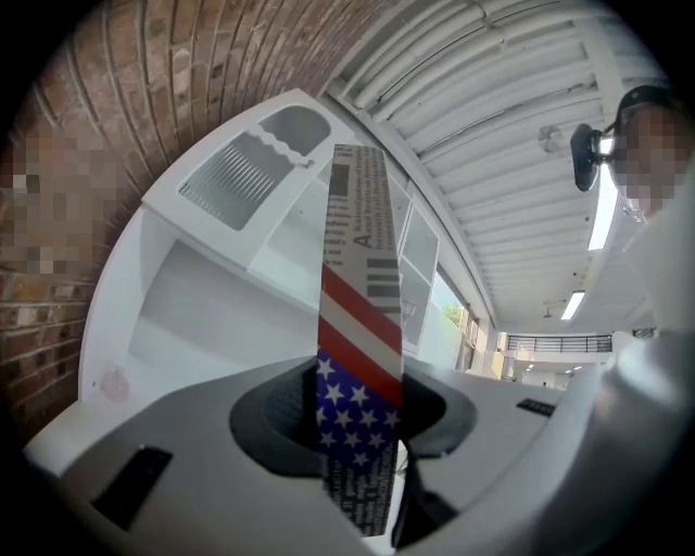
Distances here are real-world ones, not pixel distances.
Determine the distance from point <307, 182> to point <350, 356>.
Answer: Just about 44.4 cm.
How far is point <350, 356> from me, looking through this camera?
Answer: Estimated at 7.6 cm.
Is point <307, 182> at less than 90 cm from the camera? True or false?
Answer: true
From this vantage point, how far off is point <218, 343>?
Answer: I'd estimate 46.3 cm.
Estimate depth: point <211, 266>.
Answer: Looks like 46.7 cm.
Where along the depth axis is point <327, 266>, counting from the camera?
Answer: I'd say 9.0 cm.
